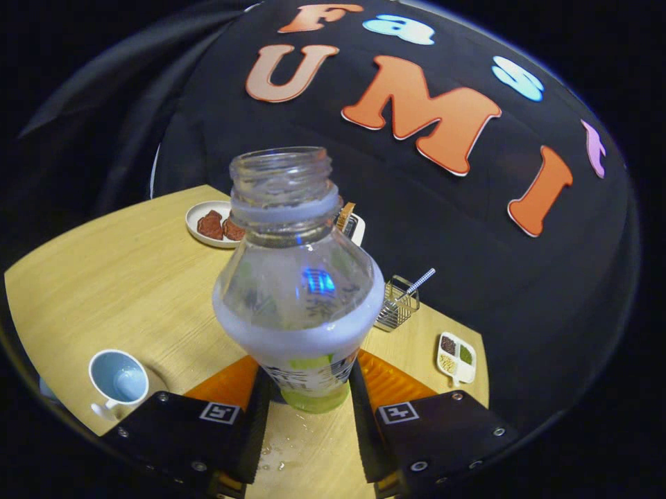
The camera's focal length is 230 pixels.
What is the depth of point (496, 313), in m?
0.505
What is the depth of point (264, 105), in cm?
54.7
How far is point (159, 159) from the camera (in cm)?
83.6
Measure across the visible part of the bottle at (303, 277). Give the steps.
True size ≈ 5.8 cm
Opposite edges: (225, 267), (383, 289)
Apparent size = √((383 - 225)² + (289 - 267)²) = 160 px
